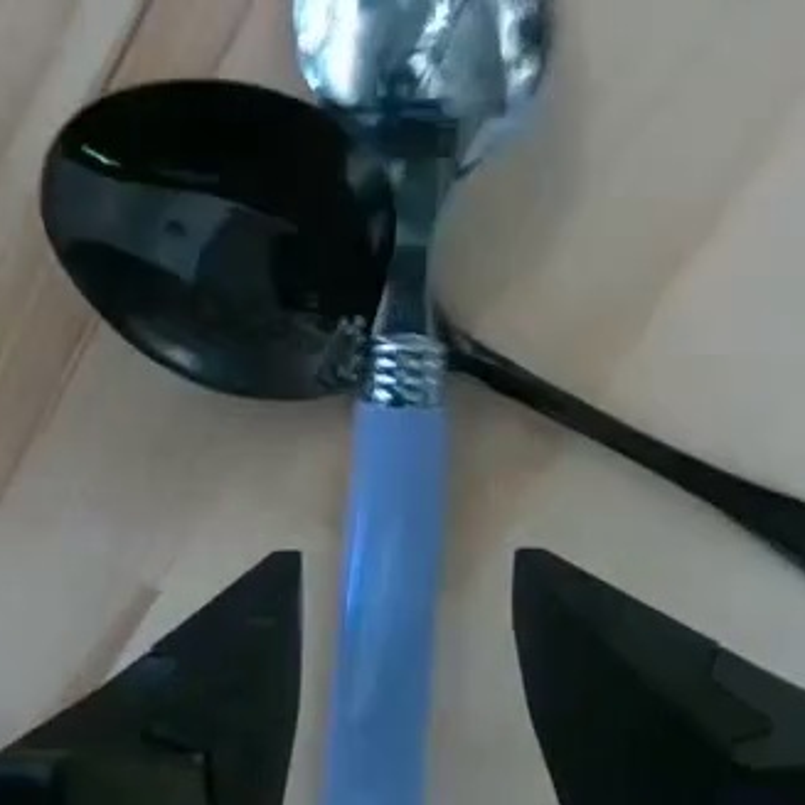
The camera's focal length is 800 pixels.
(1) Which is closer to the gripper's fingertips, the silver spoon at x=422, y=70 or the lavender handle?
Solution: lavender handle
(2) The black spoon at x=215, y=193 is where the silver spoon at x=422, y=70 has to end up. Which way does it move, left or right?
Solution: left
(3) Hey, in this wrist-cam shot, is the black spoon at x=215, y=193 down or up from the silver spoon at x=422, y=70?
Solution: down
